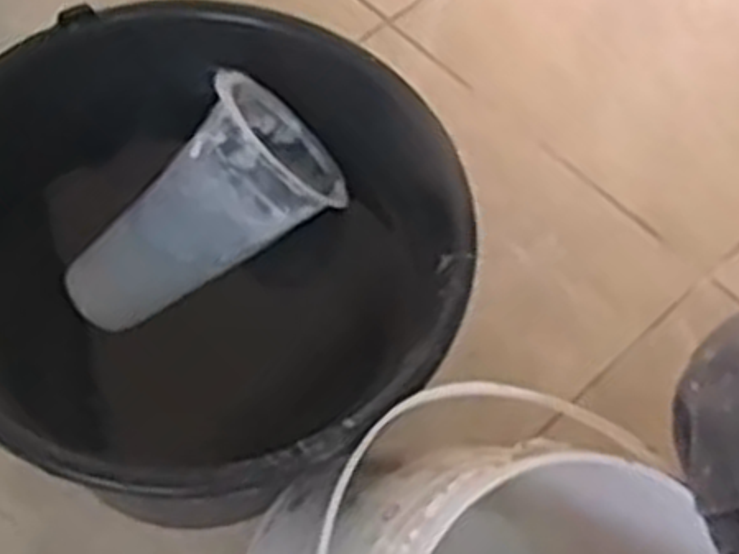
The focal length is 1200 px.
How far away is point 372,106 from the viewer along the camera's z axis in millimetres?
637

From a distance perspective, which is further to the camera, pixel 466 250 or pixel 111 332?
pixel 111 332

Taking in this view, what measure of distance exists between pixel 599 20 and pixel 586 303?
234 millimetres

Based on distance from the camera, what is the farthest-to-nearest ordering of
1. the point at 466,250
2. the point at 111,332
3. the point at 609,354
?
the point at 609,354 → the point at 111,332 → the point at 466,250

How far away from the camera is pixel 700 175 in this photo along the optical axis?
838 millimetres

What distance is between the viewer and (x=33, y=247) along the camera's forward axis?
616mm

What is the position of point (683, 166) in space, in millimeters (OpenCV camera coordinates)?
(214, -76, 842)

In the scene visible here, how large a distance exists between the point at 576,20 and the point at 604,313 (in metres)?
0.239

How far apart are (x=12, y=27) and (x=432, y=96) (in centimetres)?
30.8

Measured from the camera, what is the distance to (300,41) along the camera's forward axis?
0.637 m

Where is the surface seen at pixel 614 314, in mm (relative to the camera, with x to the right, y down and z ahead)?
(157, 24, 791)

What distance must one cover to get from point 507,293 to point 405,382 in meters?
0.258

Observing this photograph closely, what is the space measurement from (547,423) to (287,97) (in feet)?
0.834

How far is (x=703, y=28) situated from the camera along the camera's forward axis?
91.0 centimetres

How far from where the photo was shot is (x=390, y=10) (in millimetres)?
899

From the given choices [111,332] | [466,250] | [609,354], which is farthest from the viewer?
[609,354]

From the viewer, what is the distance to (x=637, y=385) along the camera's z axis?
764 millimetres

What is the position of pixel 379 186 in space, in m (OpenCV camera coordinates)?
(0.005, -0.049, 0.649)

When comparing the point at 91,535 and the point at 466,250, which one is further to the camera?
the point at 91,535

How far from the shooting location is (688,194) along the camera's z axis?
2.728 ft

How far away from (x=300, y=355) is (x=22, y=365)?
0.154m

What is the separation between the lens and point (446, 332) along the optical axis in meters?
0.557

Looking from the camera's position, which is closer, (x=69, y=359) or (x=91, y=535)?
(x=69, y=359)
